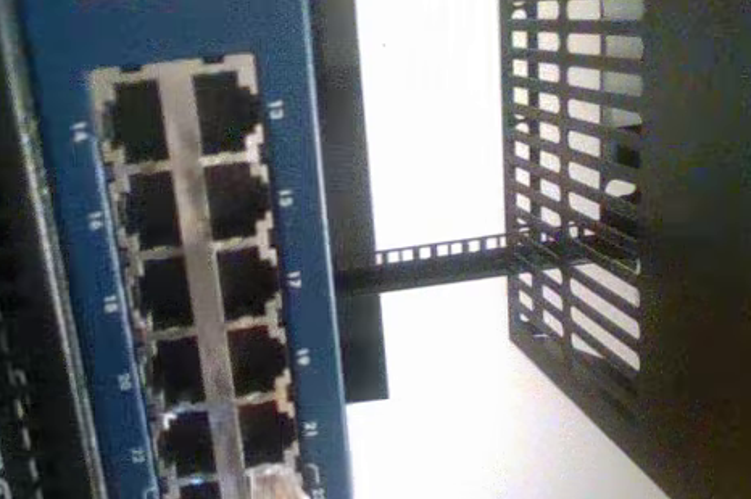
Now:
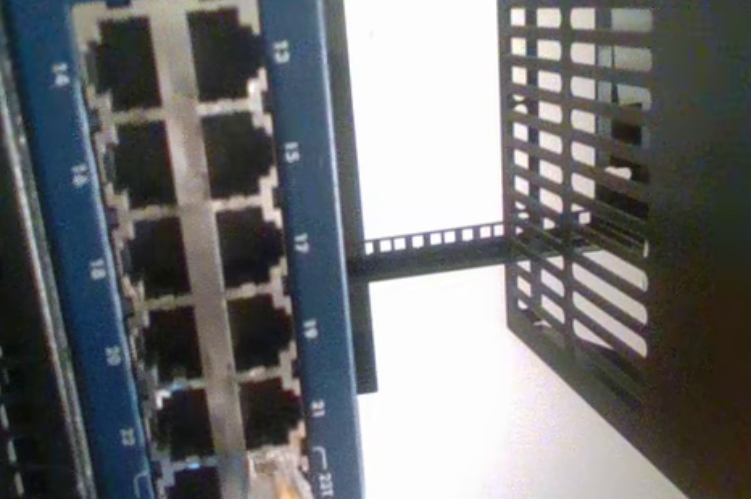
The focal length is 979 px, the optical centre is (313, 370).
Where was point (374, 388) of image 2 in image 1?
[385, 395]
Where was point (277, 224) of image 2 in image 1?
[273, 262]
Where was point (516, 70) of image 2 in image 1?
[517, 90]
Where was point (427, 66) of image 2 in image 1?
[437, 76]
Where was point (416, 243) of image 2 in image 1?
[424, 255]
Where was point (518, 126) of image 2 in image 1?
[519, 145]
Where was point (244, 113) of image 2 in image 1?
[242, 164]
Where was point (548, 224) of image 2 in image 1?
[545, 238]
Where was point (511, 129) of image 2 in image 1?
[513, 147]
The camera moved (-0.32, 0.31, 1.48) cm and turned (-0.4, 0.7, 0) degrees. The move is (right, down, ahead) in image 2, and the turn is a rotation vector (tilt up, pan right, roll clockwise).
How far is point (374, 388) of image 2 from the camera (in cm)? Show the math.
Same point in image 1: (385, 395)
Lens distortion: small
Corrected for the turn = (385, 395) rotated by (0.4, -0.7, 0) degrees = (373, 388)
Shift in x = 373 − 374 = -1 px, too small to triangulate
Depth ≈ 203.2 cm
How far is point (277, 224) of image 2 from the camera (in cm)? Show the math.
Same point in image 1: (273, 262)
Lens distortion: small
Corrected for the turn = (273, 262) rotated by (0.4, -0.7, 0) degrees = (261, 255)
Shift in y = 255 − 224 = 31 px
Pixels from centre = 255 − 370 = -115 px
Depth = (focal length × move down − pixels from centre × move ahead) ÷ shift = (979 × 0.31 − (-115) × 1.48) ÷ 31 = (303.49 − (-170.2)) ÷ 31 = 473.69 ÷ 31 = 15.3 cm
